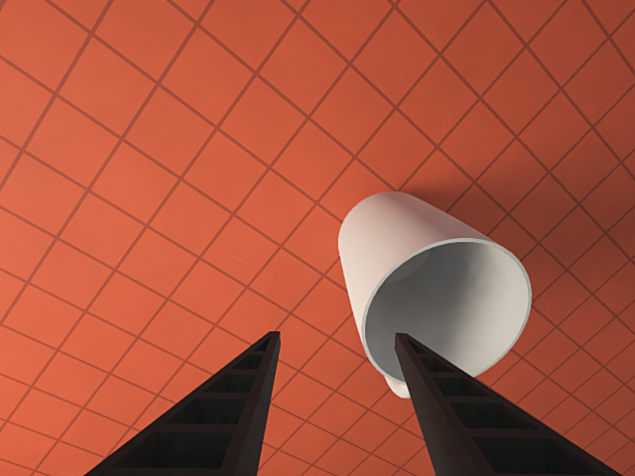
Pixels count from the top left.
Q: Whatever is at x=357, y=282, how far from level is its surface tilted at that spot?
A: around 86 deg
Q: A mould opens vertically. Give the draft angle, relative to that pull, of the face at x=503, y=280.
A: around 3 deg
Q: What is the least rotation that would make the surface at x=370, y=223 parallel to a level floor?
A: around 85 deg
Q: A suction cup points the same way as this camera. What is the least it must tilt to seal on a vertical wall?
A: around 66 deg
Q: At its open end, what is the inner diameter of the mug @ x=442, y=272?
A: around 8.2 centimeters
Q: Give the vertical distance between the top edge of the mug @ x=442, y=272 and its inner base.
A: around 9.5 centimeters
